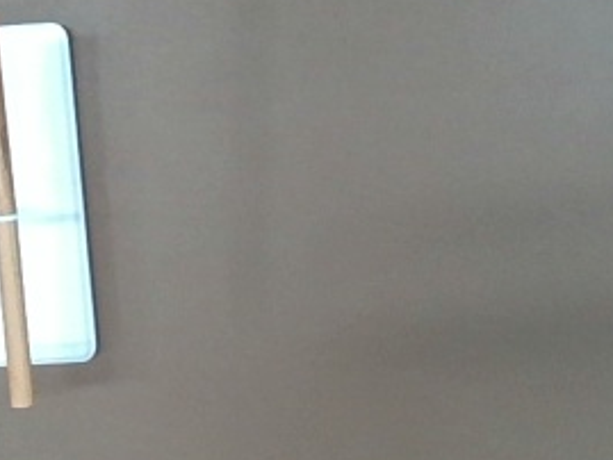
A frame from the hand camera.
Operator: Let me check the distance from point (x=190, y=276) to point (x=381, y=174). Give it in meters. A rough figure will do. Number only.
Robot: 0.16
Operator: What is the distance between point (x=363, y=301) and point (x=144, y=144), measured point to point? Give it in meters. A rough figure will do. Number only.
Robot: 0.19
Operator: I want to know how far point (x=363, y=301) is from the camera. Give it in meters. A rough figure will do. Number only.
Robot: 0.65
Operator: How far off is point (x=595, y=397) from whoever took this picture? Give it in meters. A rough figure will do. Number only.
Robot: 0.67
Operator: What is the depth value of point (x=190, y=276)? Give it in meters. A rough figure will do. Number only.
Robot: 0.64
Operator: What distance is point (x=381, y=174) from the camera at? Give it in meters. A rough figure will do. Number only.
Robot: 0.64
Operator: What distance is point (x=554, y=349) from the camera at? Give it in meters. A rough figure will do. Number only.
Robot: 0.66
